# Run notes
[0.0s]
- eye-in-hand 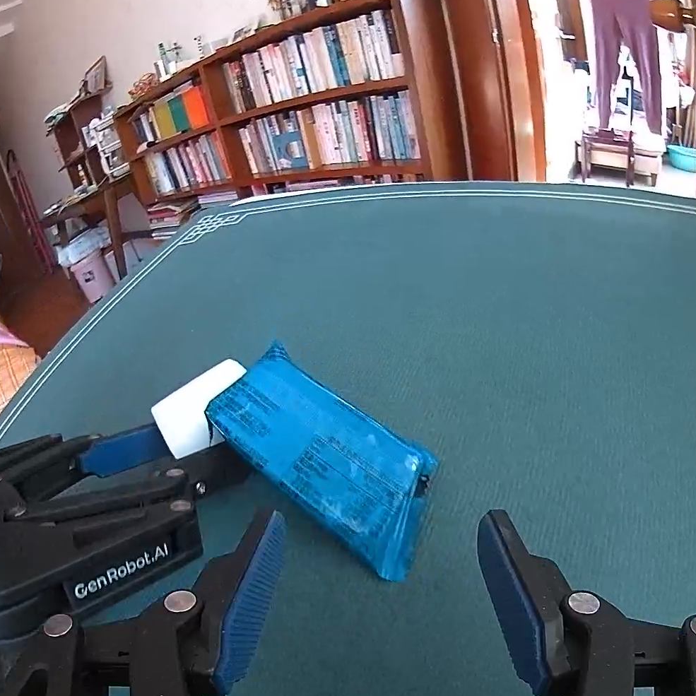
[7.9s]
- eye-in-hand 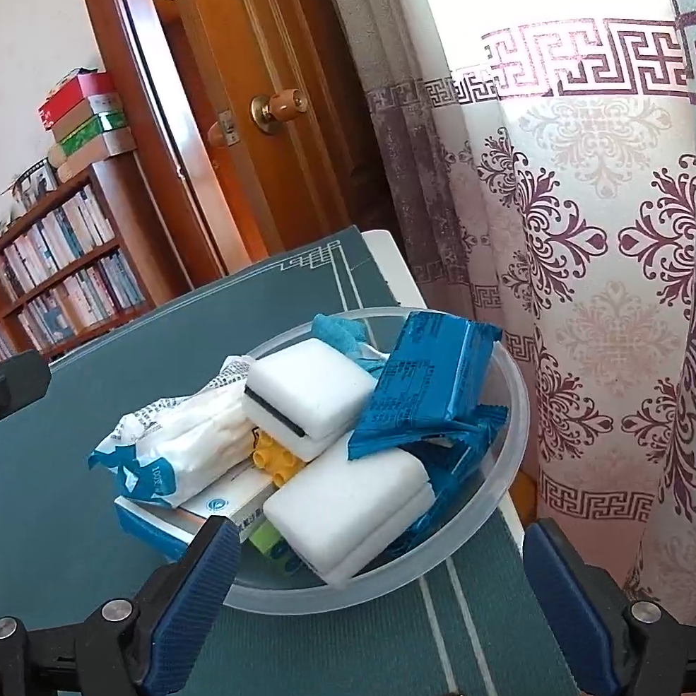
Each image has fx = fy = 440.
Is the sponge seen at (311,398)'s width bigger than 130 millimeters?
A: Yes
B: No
B

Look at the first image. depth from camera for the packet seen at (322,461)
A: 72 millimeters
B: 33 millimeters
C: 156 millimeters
C

